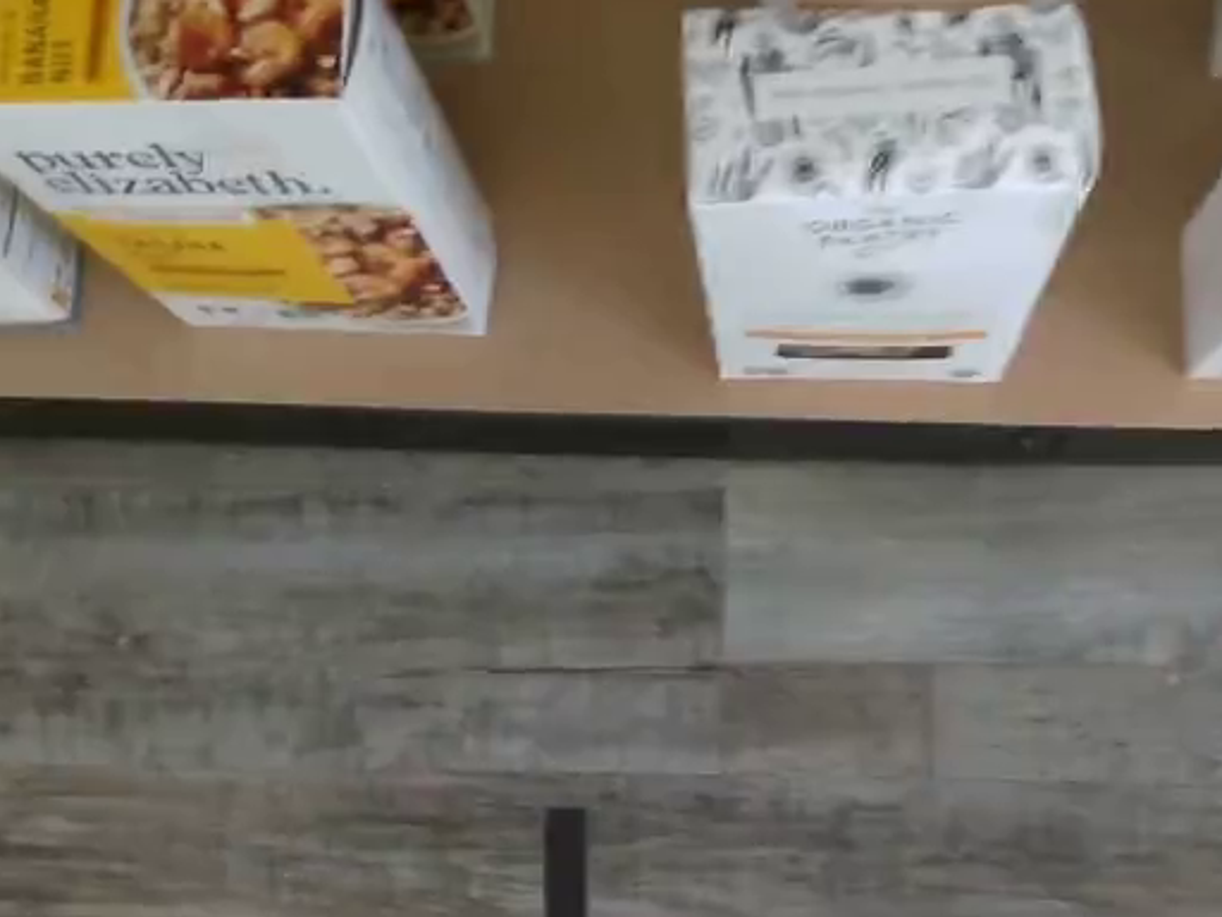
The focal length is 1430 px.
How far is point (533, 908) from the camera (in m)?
0.657
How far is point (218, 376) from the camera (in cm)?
62.6
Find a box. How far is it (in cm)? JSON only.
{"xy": [893, 165], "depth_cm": 43.4}
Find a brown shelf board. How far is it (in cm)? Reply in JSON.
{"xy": [564, 120], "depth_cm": 63.8}
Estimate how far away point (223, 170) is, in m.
0.466
